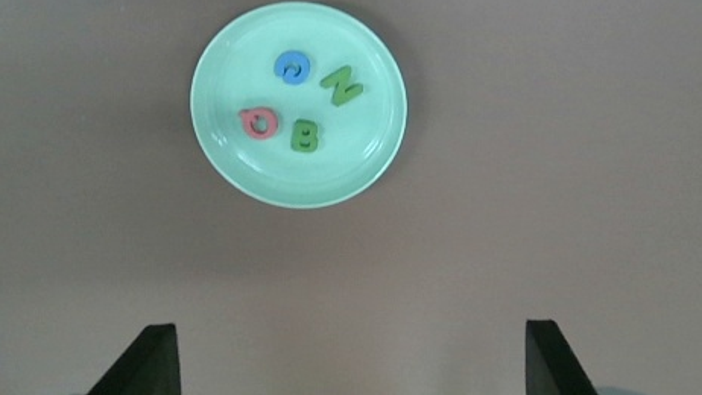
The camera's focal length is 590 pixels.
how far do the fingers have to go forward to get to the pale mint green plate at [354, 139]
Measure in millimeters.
412 millimeters
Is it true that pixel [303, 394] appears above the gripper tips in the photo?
no
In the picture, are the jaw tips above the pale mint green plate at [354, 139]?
no
